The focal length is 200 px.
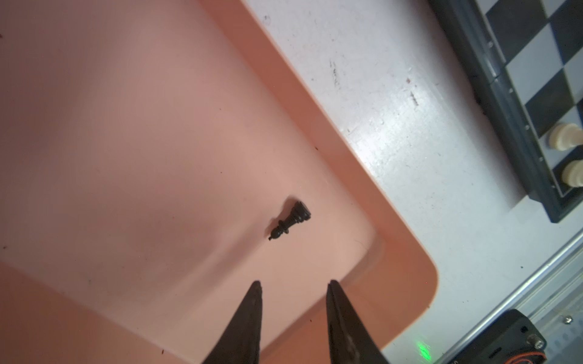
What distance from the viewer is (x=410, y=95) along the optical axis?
127 mm

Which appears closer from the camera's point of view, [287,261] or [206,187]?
[206,187]

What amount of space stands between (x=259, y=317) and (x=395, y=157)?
4.69 inches

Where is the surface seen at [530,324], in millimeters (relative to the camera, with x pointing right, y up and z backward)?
(235, -135, -202)

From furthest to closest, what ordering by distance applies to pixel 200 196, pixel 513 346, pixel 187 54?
pixel 513 346 → pixel 200 196 → pixel 187 54

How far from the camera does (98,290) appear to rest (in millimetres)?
126

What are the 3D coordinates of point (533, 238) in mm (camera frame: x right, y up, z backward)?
(215, -50, -182)

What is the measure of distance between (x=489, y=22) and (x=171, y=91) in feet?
0.54

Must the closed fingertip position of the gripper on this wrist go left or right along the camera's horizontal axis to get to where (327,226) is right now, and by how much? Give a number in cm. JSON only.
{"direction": "right", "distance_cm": 2.4}

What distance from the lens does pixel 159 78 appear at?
0.332 feet

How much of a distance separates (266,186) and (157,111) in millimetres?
68

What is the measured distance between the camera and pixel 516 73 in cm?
11.2

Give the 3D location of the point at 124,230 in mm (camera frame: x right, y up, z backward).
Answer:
(-99, -28, -119)

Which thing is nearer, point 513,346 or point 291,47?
point 291,47

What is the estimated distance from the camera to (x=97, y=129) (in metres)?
0.10

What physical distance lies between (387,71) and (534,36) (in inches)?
2.93

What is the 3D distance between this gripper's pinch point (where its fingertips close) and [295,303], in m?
0.07

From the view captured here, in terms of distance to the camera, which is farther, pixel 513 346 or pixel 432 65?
pixel 513 346

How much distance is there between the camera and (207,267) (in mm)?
134

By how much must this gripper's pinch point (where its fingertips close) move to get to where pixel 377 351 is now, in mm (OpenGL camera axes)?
(25, 4, 35)

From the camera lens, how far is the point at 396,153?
13.6 cm

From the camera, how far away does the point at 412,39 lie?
11.8cm

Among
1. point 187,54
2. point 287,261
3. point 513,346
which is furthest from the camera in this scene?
point 513,346

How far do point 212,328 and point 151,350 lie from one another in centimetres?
4.1

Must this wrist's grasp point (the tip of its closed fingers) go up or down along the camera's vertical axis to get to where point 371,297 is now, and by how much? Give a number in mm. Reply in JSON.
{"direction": "down", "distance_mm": 27}

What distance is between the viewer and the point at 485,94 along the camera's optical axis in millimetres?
116
